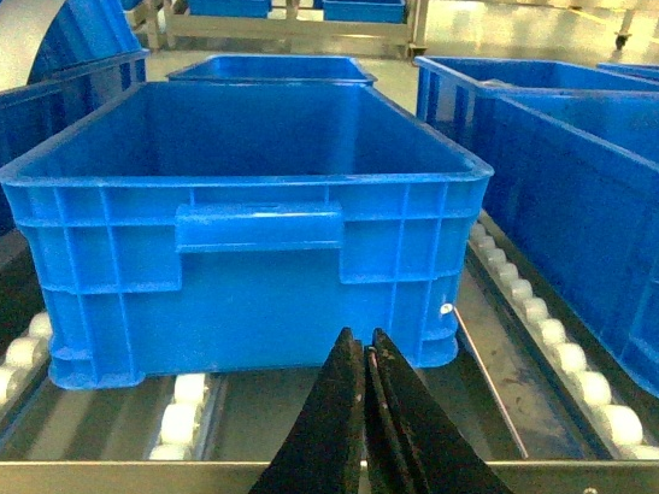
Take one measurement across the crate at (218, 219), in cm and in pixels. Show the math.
Physical span: about 29.3 cm
Endpoints: (21, 232), (481, 202)
Span in pixels = sqrt((481 - 21)^2 + (232 - 202)^2) = 461 px
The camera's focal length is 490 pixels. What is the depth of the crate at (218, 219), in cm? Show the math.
Depth = focal length * physical span / span in pixels = 490 * 29.3 / 461 = 31.1 cm
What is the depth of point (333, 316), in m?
0.347
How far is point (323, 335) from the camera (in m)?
0.354
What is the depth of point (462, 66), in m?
1.093
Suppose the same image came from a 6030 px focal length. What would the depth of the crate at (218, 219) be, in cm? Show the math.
Depth = focal length * physical span / span in pixels = 6030 * 29.3 / 461 = 383.3 cm
